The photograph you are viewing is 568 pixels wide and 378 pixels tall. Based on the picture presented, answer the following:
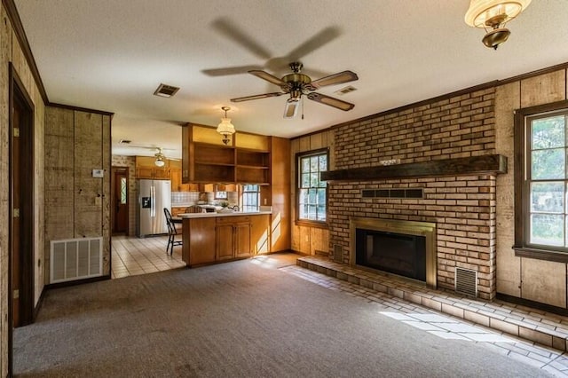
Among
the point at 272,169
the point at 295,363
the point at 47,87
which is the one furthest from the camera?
the point at 272,169

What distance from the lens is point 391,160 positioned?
14.3 feet

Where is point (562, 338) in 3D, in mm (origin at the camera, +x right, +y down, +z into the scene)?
(2334, 1254, 2449)

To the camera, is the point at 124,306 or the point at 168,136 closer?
the point at 124,306

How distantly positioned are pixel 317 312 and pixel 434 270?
166 centimetres

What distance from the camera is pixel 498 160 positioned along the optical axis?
3117 mm

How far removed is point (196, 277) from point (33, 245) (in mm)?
2104

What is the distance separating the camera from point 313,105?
4.13 m

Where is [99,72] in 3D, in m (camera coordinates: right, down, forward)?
(-1.91, -1.21, 3.03)

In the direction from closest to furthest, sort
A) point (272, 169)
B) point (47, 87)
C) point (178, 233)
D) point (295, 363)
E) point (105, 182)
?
point (295, 363)
point (47, 87)
point (105, 182)
point (272, 169)
point (178, 233)

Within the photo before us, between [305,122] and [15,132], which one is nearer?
[15,132]

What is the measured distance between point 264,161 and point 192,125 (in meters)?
1.76

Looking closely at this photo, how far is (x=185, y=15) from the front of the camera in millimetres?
2086

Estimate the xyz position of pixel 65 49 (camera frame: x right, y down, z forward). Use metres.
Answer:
(-1.91, -1.22, 2.55)

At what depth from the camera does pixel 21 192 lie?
293 centimetres

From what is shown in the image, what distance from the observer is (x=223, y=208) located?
257 inches

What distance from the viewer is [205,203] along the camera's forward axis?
9.77 m

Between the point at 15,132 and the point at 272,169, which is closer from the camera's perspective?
the point at 15,132

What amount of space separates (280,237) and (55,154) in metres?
4.14

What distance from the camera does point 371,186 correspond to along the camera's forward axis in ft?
15.1

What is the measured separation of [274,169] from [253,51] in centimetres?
378

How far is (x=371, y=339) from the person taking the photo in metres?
2.62

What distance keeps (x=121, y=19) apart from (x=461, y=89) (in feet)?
11.8
